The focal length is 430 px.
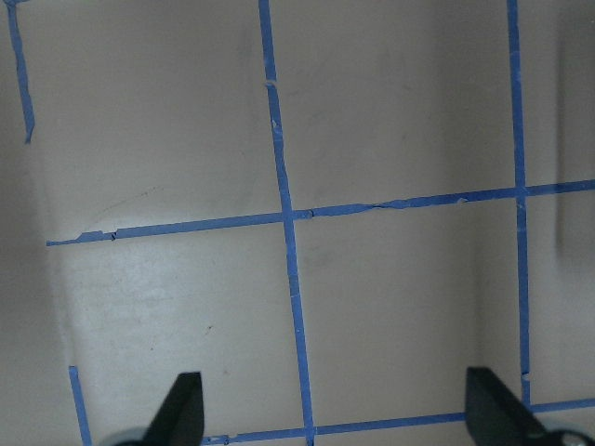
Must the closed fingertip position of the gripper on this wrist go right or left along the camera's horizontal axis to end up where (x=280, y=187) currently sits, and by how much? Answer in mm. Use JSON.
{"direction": "left", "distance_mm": 31}

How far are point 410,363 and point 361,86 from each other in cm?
29.4

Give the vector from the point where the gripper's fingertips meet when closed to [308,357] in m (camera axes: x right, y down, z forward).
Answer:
(-0.002, 0.086, 0.304)

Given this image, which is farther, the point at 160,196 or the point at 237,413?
the point at 237,413

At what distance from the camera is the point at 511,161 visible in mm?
434

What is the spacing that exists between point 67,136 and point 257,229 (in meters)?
0.211

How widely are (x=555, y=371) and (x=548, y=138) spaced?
0.816 ft

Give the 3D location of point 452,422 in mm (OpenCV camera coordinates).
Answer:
(168, 219, 475)

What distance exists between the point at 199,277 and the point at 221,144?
0.139m

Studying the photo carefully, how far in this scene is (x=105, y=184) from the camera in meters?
0.437

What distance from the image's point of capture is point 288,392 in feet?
1.541

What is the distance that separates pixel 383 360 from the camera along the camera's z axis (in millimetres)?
464

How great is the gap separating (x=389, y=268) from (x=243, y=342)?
0.568 ft

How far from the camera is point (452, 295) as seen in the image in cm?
45.4

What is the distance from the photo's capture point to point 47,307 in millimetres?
456

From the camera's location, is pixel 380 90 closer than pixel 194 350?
Yes

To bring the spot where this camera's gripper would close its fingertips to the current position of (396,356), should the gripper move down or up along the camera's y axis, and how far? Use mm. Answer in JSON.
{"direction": "down", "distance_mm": 85}

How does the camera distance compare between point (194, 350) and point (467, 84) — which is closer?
point (467, 84)

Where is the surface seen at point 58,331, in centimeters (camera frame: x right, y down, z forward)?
(-25.7, 11.5, 46.0)

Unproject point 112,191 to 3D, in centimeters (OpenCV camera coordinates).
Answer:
(-19.0, -3.2, 43.8)

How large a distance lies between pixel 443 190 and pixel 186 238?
0.267 m

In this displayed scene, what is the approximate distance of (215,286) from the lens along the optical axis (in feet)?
1.486

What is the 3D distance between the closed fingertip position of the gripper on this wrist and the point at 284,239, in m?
0.290

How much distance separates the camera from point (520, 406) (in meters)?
0.118

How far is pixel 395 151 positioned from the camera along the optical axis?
1.420 ft
